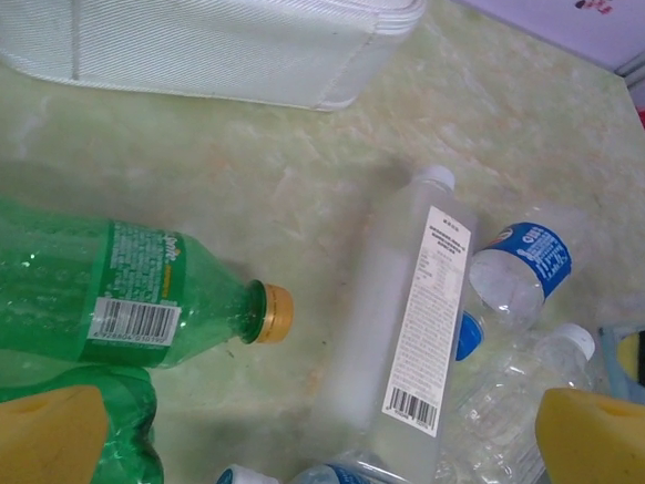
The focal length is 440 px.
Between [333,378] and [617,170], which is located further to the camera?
[617,170]

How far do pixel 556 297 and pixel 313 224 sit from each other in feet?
0.79

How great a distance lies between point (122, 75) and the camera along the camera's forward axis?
0.796ft

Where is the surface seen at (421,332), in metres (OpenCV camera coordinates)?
(0.051, 0.047, 0.225)

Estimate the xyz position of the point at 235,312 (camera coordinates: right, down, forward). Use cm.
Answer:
(-4.1, 3.4, 20.6)

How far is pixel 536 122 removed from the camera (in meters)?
0.48

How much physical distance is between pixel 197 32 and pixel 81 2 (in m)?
0.05

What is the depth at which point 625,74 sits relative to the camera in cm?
67.9

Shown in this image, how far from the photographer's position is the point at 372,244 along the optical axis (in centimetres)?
26.2

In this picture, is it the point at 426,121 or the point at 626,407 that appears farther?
the point at 426,121

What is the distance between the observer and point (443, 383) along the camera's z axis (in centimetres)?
22.1

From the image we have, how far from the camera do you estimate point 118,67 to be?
236mm

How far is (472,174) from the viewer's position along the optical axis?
1.276ft

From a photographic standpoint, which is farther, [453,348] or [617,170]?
[617,170]

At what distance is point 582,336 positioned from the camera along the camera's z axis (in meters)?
0.31

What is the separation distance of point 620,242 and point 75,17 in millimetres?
524

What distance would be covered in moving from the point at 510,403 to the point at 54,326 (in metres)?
0.30
